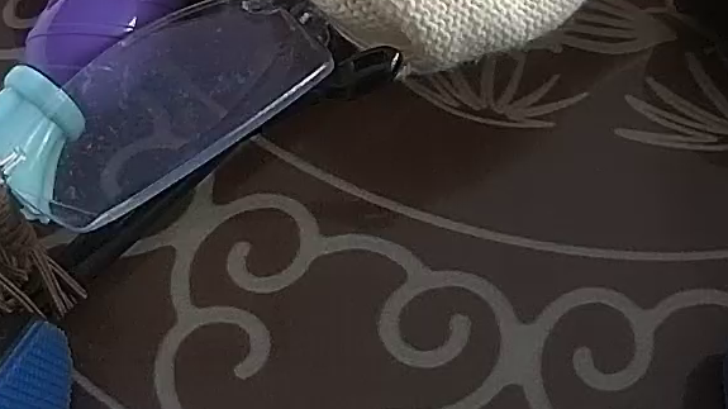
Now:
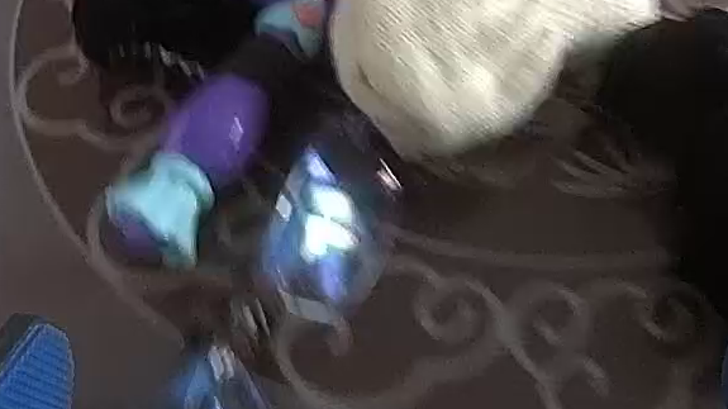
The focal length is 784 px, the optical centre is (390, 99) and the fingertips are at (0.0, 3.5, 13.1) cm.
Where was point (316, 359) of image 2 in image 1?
[212, 387]
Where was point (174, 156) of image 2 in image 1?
[30, 62]
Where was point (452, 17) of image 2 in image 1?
out of view
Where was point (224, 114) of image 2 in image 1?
[110, 3]
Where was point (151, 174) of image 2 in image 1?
[3, 91]
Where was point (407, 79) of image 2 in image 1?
out of view
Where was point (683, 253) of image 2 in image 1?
out of view
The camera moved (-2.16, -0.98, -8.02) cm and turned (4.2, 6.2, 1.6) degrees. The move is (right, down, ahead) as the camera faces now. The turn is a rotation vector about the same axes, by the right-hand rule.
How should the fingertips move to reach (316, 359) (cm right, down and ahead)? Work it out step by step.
Match in image 1: (212, 387)
Lens distortion: large, but it mostly cancels out here
Without the rotation = (212, 387) rotated by (-4.2, -6.2, -1.6) degrees = (123, 471)
Shift in x = 123 - 316 = -193 px
Pixels from centre = 123 - 390 = -267 px
Depth = (focal length * move right - pixels from centre * move ahead) / shift = (784 * (-2.16) - (-267) * (-8.02)) / (-193) = (-1693.44 - 2141.34) / (-193) = -3834.78 / (-193) = 19.9 cm
Right of the camera: about -2.0 cm
Down from the camera: about 6.9 cm
Offset = (right, down, depth) - fingertips = (-2.0, 6.9, 19.9) - (0.0, 3.5, 13.1) = (-2.0, 3.4, 6.8) cm
Between the fingers? no
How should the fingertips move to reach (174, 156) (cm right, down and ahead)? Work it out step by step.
Match in image 1: (30, 62)
Lens distortion: large, but it mostly cancels out here
Without the rotation = (30, 62) rotated by (-4.2, -6.2, -1.6) degrees = (-79, 131)
Shift in x = -79 - 174 = -253 px
Pixels from centre = -79 - 390 = -469 px
Depth = (focal length * move right - pixels from centre * move ahead) / shift = (784 * (-2.16) - (-469) * (-8.02)) / (-253) = (-1693.44 - 3761.38) / (-253) = -5454.82 / (-253) = 21.6 cm
Right of the camera: about -6.1 cm
Down from the camera: about 1.6 cm
Offset = (right, down, depth) - fingertips = (-6.1, 1.6, 21.6) - (0.0, 3.5, 13.1) = (-6.1, -1.9, 8.5) cm
Between the fingers? no
